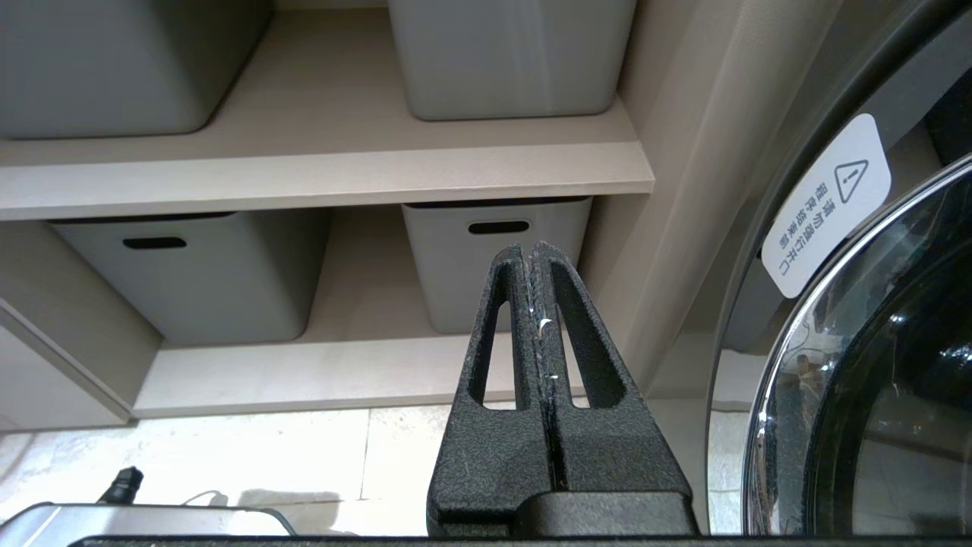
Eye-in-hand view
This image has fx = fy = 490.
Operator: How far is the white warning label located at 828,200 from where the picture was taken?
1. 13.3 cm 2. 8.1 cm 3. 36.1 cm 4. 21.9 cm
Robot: 4.
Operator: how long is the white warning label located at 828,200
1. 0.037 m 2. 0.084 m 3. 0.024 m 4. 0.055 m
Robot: 2.
